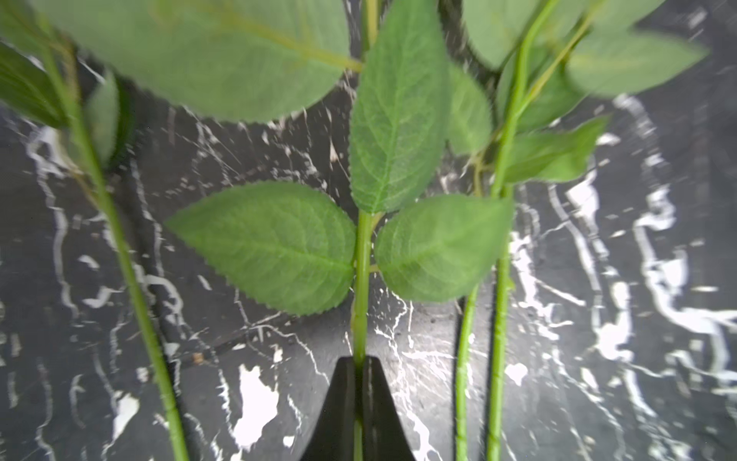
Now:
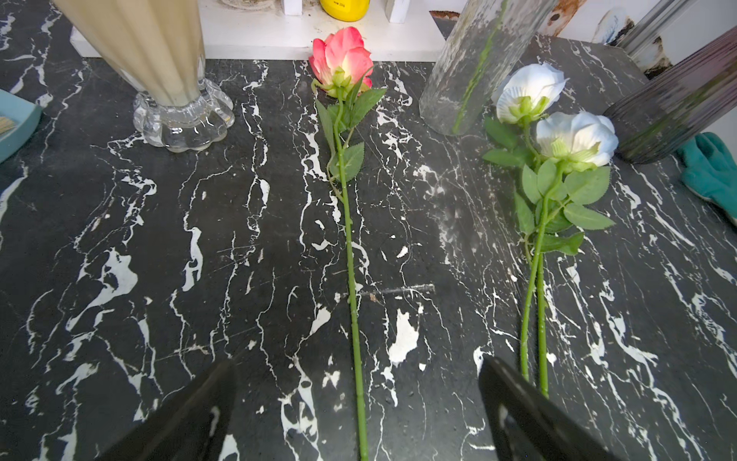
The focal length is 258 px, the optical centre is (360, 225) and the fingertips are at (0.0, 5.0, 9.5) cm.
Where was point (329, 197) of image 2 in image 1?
[92, 204]
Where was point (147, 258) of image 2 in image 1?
out of view
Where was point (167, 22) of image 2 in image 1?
out of view
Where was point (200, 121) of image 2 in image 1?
out of view
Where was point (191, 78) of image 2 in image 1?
out of view
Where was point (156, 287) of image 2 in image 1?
out of view
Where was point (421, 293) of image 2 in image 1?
[276, 328]
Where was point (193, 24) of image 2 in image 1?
out of view
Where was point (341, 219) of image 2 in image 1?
[115, 239]
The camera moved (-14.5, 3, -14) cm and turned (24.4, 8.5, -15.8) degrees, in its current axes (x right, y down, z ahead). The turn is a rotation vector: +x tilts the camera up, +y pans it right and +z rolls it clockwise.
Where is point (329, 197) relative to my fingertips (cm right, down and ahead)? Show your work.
In image 1: (92, 204)
Lens distortion: small
With the camera's turn undone = (92, 204) rotated by (-24.4, -8.5, 15.8) degrees = (4, 228)
Shift in x = 4 - 329 = -325 px
Pixels from centre = 4 - 360 = -356 px
Depth = (focal length · move right - pixels from centre · move ahead) / shift = (258 · (-14.5) - (-356) · (-14)) / (-325) = (-3741 - 4984) / (-325) = -8725 / (-325) = 26.8 cm
Right of the camera ≈ -3.2 cm
Down from the camera ≈ -2.7 cm
From the fingertips = (right, down, depth) - fingertips = (-3.2, -2.7, 26.8) - (0.0, 5.0, 9.5) = (-3.2, -7.7, 17.3) cm
Is that point where the fingertips would close? no
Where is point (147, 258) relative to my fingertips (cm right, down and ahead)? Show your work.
In image 1: out of view, so can't triangulate
Depth by eye ≈ 21.0 cm
Right of the camera = (x - centre x) · depth / focal length = (147 - 360) · 21.0 / 258 = -17.3 cm
Down from the camera = (y - centre y) · depth / focal length = (258 - 225) · 21.0 / 258 = 2.7 cm
From the fingertips = (right, down, depth) - fingertips = (-17.3, 2.7, 21.0) - (0.0, 5.0, 9.5) = (-17.3, -2.3, 11.5) cm
Is that point where the fingertips would close? no
